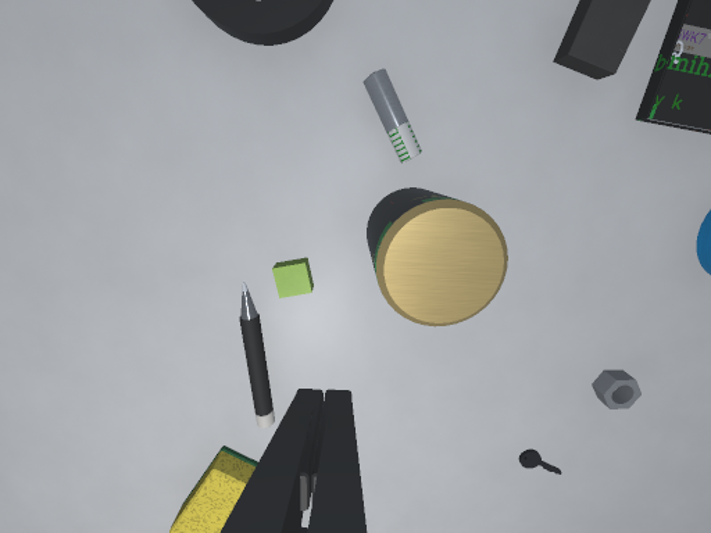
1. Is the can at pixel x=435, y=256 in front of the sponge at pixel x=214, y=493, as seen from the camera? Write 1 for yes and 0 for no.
1
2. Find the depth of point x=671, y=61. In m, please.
0.252 m
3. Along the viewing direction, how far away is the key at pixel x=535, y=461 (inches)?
14.3 in
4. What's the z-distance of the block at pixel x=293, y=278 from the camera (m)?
0.286 m
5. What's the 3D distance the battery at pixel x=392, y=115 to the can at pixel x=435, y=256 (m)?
0.124 m
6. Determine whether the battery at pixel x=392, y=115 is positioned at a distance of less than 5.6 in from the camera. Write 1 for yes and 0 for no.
0
